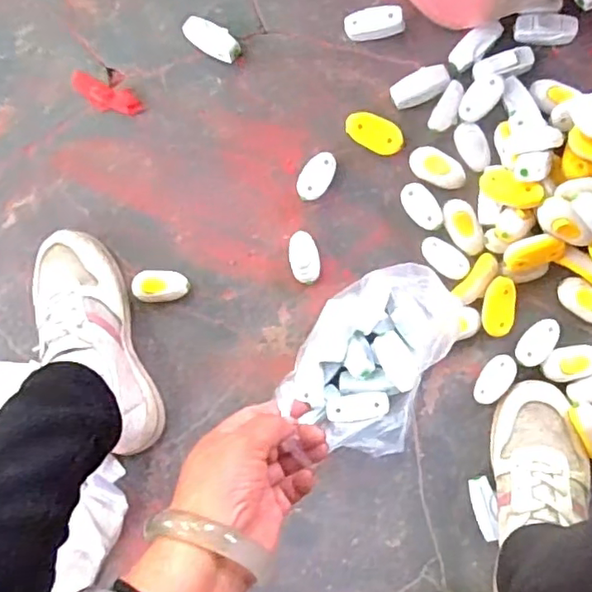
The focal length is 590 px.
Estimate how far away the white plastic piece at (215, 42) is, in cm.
63.5
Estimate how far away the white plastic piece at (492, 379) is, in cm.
60.2
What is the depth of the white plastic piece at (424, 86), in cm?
61.8
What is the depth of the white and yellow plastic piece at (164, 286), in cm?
63.5
